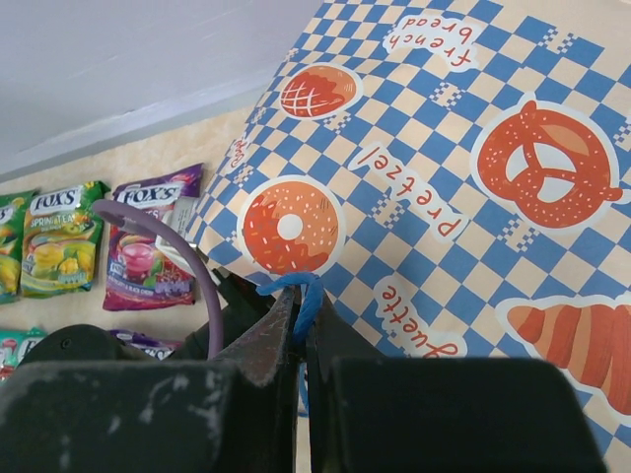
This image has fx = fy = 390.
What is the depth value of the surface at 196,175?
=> It's about 45 centimeters away.
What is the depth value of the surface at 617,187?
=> It's about 14 centimeters away.
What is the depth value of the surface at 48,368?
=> It's about 3 centimeters away.
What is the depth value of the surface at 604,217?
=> It's about 14 centimeters away.
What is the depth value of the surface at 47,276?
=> It's about 49 centimeters away.
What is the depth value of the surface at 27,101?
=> It's about 49 centimeters away.
